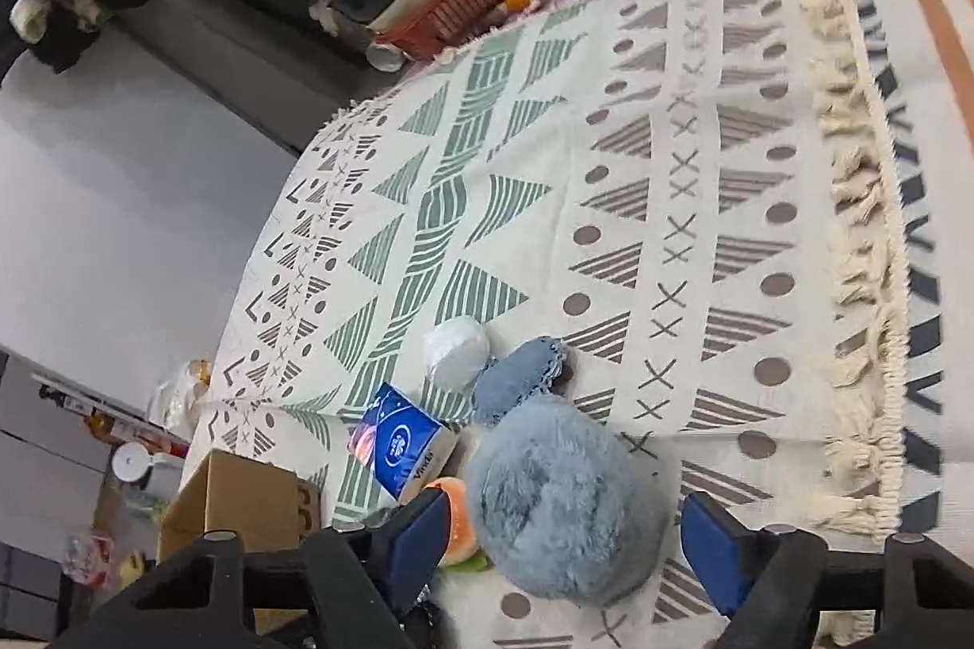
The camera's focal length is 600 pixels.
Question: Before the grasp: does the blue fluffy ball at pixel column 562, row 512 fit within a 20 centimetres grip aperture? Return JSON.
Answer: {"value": true}

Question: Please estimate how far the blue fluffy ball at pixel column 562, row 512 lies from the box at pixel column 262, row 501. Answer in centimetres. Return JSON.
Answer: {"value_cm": 26.9}

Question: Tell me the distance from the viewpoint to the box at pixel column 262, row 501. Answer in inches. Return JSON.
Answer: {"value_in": 15.0}

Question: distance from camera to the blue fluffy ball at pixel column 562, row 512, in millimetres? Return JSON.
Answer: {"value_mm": 229}

